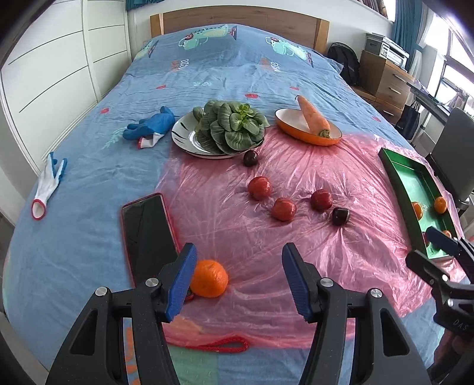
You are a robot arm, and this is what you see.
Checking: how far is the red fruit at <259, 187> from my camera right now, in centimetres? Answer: 25.1cm
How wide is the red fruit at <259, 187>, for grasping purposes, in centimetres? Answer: 3.3cm
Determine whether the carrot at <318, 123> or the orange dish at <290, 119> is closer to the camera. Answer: The carrot
